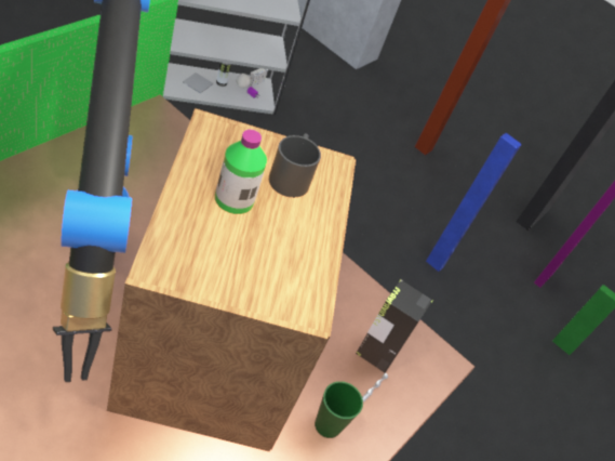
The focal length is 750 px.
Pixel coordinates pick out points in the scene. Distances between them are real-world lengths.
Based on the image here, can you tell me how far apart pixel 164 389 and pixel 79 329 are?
20.2 centimetres

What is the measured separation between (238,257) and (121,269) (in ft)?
1.597

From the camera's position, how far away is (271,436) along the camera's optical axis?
134.1cm

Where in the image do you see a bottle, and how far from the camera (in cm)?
[241,174], 116.0 cm

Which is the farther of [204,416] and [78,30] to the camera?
[78,30]

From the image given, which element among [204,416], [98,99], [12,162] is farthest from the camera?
[12,162]

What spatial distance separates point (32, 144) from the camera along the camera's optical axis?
1.717 metres

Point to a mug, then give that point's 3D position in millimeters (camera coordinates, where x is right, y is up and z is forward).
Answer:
(291, 173), at (-27, 94, 1245)

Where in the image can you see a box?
(393, 326)

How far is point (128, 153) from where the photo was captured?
151.7 cm

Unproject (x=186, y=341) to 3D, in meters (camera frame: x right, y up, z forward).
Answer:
(-0.187, -0.172, 1.164)

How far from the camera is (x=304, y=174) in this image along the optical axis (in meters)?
1.248

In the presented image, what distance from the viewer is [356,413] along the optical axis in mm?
1387

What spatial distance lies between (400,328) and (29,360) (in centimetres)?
69.6

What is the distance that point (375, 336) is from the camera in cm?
151.6

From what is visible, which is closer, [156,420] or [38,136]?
[156,420]

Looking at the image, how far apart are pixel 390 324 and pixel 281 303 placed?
40.5 centimetres

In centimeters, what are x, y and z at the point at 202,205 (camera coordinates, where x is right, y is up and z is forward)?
(-17.0, 4.1, 122.0)

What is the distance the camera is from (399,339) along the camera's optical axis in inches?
58.45

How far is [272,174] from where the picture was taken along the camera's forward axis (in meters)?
1.276

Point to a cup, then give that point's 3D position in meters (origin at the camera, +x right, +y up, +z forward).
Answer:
[339, 404], at (0.063, -0.334, 1.442)
